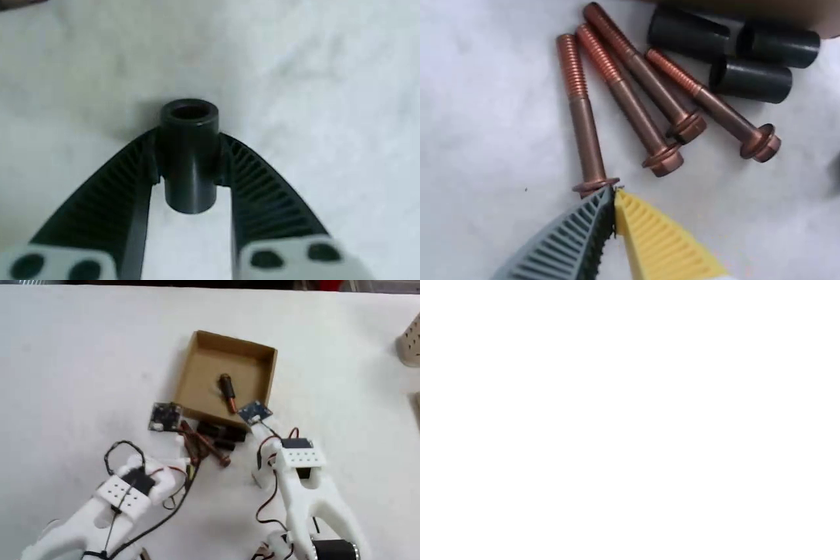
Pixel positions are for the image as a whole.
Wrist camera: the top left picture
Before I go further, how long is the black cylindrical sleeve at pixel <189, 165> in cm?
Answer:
4.3
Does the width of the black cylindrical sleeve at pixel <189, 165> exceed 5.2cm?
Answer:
no
